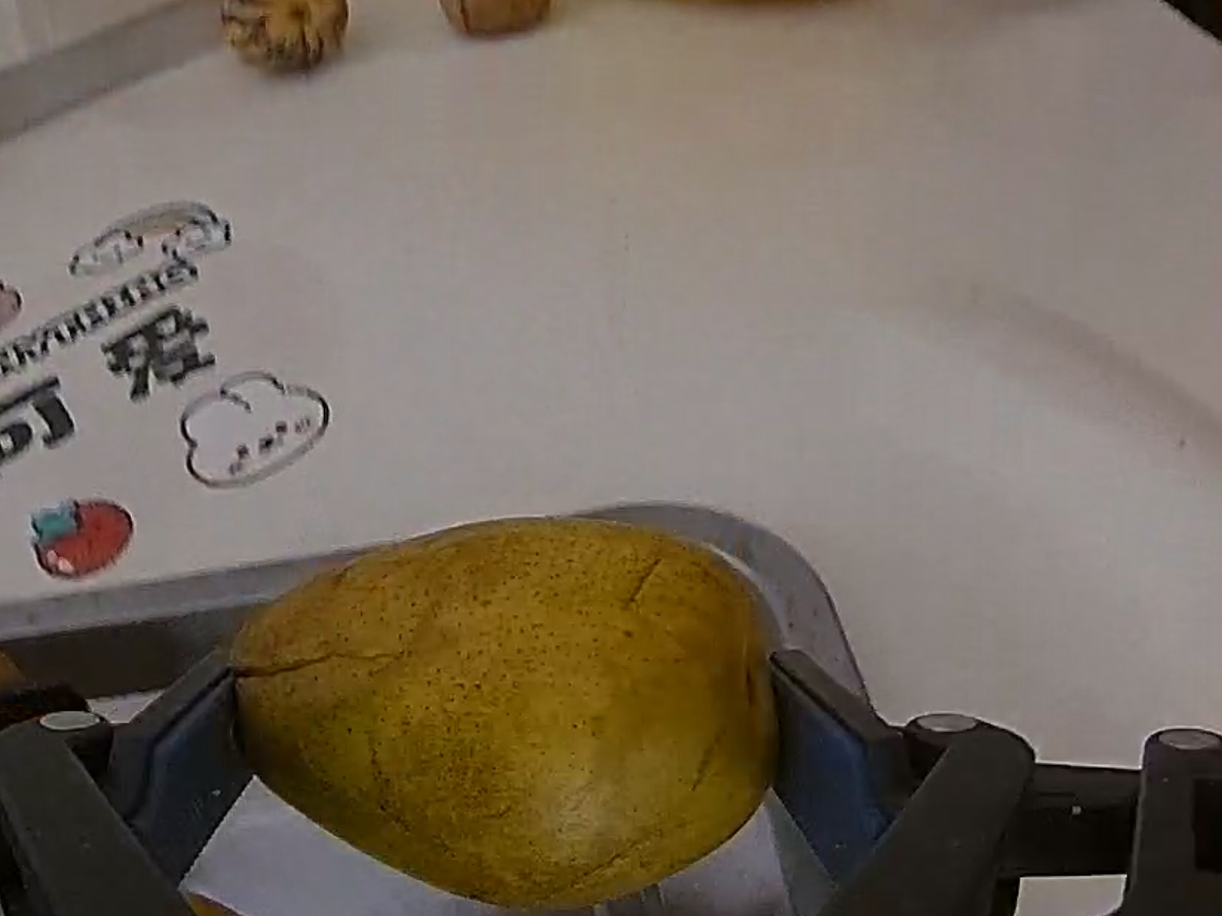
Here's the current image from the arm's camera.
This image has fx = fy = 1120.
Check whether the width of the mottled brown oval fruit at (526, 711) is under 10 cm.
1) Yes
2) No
1) Yes

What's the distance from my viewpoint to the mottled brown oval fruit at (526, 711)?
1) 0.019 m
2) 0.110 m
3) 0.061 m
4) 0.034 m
2) 0.110 m

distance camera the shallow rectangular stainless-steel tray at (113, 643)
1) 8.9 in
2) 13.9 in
1) 8.9 in

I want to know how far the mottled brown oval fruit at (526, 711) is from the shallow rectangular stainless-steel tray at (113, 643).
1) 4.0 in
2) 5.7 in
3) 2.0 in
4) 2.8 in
2) 5.7 in

